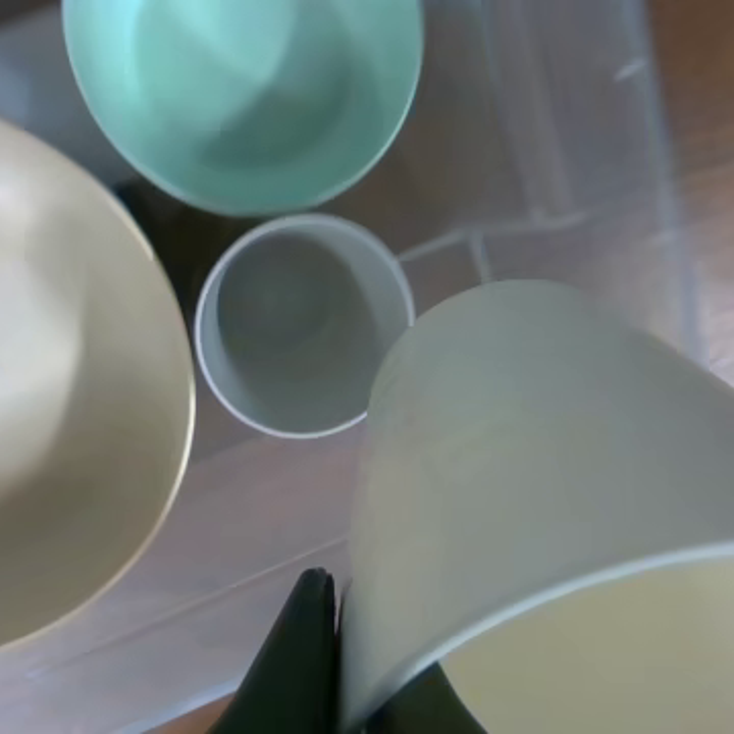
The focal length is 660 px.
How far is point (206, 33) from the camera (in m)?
0.261
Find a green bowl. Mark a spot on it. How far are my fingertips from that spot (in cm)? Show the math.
Where the fingertips would meet: at (347, 603), depth ~ 9.5 cm
Green bowl: at (249, 92), depth ~ 26.9 cm
Forward = object depth - fingertip depth = 26.9 - 9.5 = 17.4 cm
Right of the fingertips ~ -4.2 cm
Down from the fingertips ~ -14.6 cm
Total distance = sqrt(forward**2 + right**2 + down**2) = sqrt(17.4**2 + (-4.2)**2 + (-14.6)**2) = 23.1 cm
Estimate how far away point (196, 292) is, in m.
0.306
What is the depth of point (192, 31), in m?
0.260
